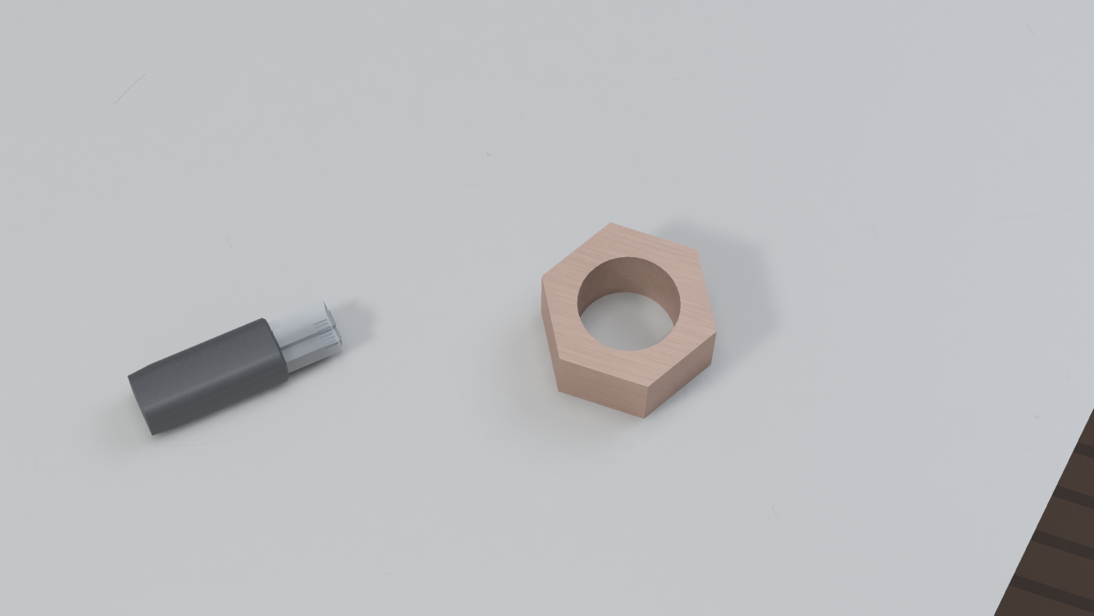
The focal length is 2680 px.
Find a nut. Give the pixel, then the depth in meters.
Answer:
(644,275), 0.658 meters

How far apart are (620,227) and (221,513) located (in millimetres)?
119

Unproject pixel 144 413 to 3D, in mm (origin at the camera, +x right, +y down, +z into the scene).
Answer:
(-96, 25, 640)

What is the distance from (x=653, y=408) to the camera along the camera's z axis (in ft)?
2.14

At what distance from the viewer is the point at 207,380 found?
0.64 meters

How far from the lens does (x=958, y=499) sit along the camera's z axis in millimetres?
647

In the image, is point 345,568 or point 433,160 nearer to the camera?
point 345,568

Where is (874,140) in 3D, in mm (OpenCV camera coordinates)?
(84, -43, 688)

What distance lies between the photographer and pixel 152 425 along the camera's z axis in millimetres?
643

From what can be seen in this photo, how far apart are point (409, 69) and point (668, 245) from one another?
91 millimetres

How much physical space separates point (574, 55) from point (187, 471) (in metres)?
0.15

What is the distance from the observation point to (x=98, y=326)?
2.176 ft

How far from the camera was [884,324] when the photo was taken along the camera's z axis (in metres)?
0.67

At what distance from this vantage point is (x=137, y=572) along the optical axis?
2.089 ft

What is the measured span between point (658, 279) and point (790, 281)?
0.04 meters

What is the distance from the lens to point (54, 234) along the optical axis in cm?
67.4

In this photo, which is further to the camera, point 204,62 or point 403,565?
point 204,62
